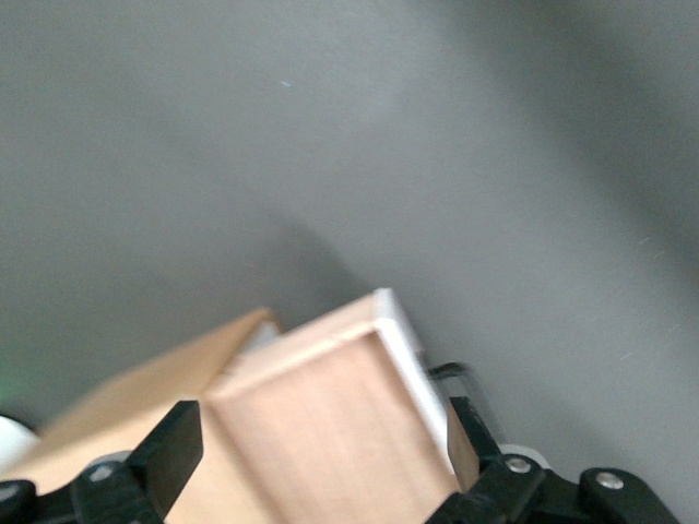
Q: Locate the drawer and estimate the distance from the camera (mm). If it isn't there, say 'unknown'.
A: (x=327, y=404), 402 mm
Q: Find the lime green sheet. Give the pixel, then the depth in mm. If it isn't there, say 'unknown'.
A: unknown
